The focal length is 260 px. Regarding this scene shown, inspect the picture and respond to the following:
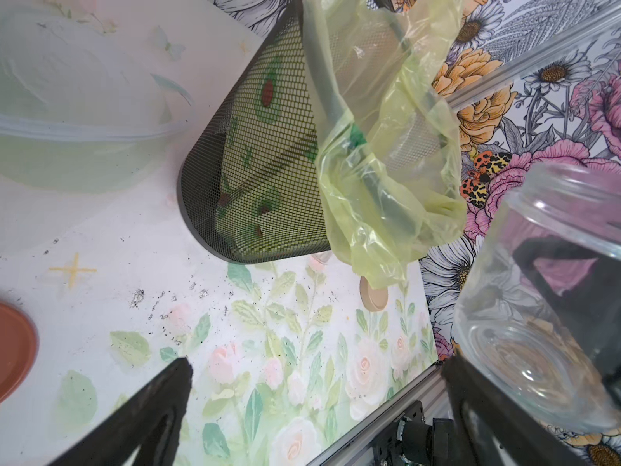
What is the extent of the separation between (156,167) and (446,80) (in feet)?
2.580

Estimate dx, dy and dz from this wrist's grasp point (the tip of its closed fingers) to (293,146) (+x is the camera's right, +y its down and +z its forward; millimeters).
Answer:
(-16, -104, 83)

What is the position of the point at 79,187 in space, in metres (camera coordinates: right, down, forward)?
(-0.233, -0.044, 0.274)

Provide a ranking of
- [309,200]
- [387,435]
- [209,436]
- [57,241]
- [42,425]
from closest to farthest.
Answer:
[309,200], [42,425], [57,241], [209,436], [387,435]

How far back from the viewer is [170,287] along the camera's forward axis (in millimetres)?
311

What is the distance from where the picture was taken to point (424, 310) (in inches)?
29.56

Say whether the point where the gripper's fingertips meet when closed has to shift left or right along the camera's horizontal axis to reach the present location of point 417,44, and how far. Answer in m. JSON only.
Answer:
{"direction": "right", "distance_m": 0.112}

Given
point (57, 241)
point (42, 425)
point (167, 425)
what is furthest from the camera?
point (57, 241)

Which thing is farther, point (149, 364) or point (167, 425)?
point (149, 364)

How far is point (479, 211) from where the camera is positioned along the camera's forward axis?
0.736 meters

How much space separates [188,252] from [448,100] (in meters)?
0.864

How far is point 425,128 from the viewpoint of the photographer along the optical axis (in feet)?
0.989

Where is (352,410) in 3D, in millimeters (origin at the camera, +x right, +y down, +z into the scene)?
(75, 293, 468)

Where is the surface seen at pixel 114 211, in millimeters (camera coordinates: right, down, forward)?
(-210, -23, 291)

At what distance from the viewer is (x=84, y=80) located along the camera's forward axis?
0.298m

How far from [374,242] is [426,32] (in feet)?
0.793

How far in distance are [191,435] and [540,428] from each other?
33.7 centimetres

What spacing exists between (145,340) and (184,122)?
264mm

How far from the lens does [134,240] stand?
0.297 metres

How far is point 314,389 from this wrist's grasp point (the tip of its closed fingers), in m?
0.373

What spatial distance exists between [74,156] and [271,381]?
1.117ft

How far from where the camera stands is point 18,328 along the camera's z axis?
21.5 centimetres

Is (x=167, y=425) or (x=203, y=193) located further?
(x=203, y=193)

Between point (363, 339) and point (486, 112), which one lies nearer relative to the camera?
point (363, 339)

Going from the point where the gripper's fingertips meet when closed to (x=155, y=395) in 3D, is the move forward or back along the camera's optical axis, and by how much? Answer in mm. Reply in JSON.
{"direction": "back", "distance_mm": 19}

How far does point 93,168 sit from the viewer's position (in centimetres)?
28.6

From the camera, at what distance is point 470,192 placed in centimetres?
76.0
